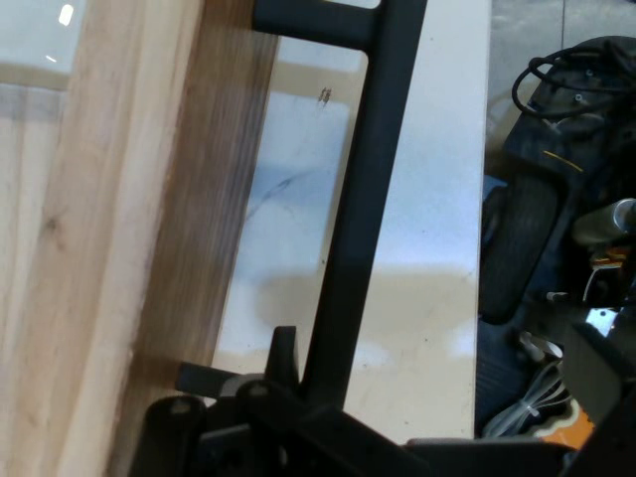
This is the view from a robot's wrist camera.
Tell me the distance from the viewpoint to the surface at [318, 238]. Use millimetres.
265 millimetres.
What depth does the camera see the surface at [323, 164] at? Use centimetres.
26.7 centimetres.
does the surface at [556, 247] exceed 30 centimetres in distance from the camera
Yes.
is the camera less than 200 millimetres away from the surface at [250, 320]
No.
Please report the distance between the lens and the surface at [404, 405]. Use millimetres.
259 millimetres.
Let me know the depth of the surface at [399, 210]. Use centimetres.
26.3 centimetres.
